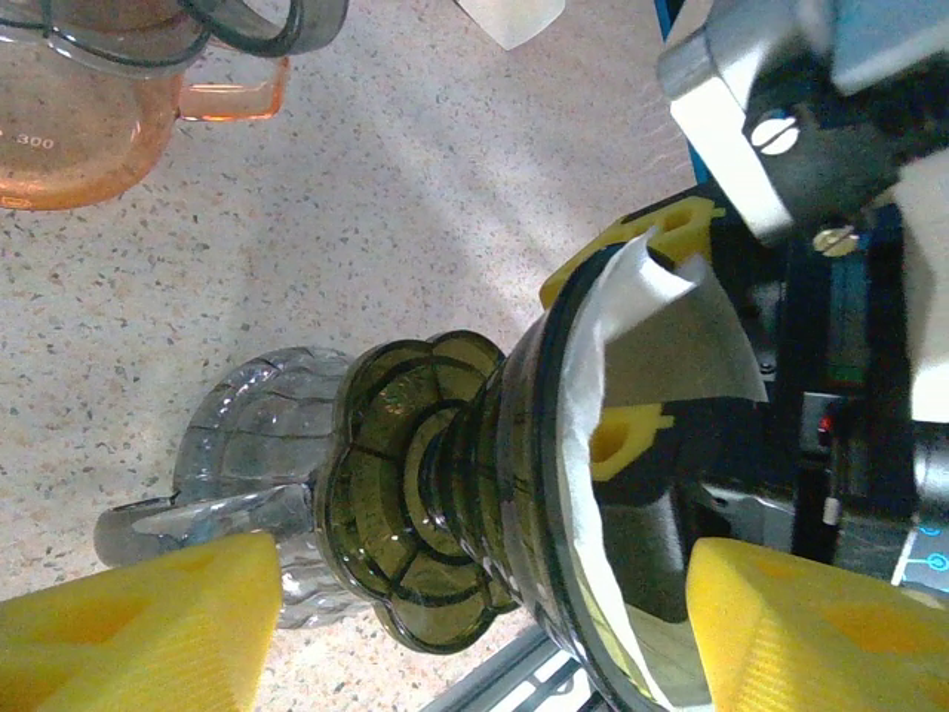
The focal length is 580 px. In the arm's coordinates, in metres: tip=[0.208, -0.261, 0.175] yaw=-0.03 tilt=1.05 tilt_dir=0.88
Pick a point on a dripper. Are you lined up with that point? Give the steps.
Dripper: pixel (445, 488)
Going straight down, the gripper lands at: (145, 540)
Gap right in the image ≈ 0.035 m
Gap up in the image ≈ 0.016 m
Image right, in the arm's axes = (cos(yaw), sin(yaw)) = (cos(-0.03), sin(-0.03)) = (1.000, -0.030)
Image up, in the arm's axes = (-sin(yaw), cos(yaw)) = (0.030, 1.000)
Move = gap right × image right + gap up × image up = 0.035 × (1.000, -0.030) + 0.016 × (0.030, 1.000) = (0.035, 0.015) m
Goal = tip + move = (0.208, -0.261) + (0.035, 0.015) = (0.243, -0.246) m
Length of the move = √(0.035² + 0.015²) = 0.038 m
Lined up (within 0.02 m)? 0.038 ≥ 0.02, so no
